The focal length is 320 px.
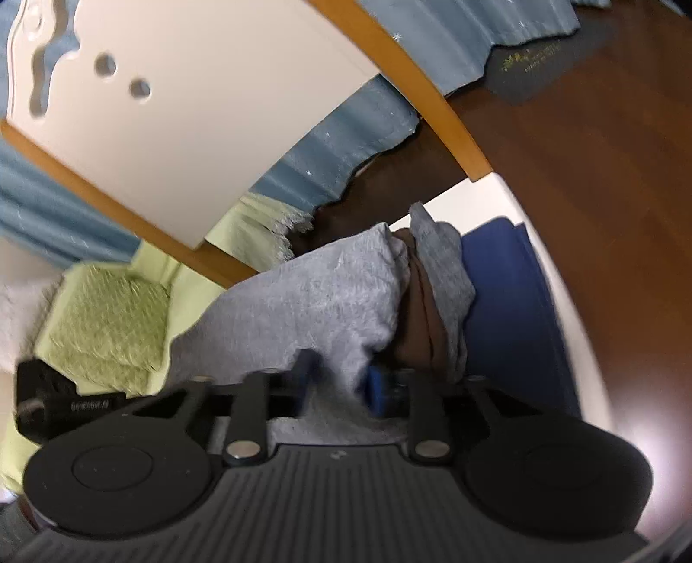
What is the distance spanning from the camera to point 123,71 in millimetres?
206

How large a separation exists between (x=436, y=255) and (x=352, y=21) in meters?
0.19

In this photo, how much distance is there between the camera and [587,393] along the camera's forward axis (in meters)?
0.14

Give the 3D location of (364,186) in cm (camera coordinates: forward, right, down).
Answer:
(122.8, 10.6, -35.7)

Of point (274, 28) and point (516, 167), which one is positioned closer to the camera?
point (274, 28)

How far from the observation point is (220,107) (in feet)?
0.82

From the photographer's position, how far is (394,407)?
8.3 cm

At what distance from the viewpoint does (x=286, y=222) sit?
1.05m

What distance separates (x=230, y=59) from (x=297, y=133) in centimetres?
9.6

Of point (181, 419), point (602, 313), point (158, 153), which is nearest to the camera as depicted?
point (181, 419)

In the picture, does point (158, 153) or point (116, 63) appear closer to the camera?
point (116, 63)

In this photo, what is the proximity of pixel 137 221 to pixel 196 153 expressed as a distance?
150 millimetres

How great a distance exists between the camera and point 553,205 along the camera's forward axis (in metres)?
0.65

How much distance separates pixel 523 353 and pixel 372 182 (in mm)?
1129

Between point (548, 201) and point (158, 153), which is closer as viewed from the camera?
point (158, 153)

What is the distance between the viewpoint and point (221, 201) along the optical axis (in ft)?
1.11

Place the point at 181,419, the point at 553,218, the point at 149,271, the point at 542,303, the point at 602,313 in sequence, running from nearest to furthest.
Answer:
1. the point at 181,419
2. the point at 542,303
3. the point at 602,313
4. the point at 553,218
5. the point at 149,271

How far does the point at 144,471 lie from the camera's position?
0.04 metres

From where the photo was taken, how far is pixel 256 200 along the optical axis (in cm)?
99.8

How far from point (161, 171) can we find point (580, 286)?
769 mm

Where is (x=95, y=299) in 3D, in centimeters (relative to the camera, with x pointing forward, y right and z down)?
(80.1, -77.1, 7.4)

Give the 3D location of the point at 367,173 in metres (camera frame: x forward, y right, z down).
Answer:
(1.248, 0.121, -0.417)

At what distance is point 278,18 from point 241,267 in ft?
1.14
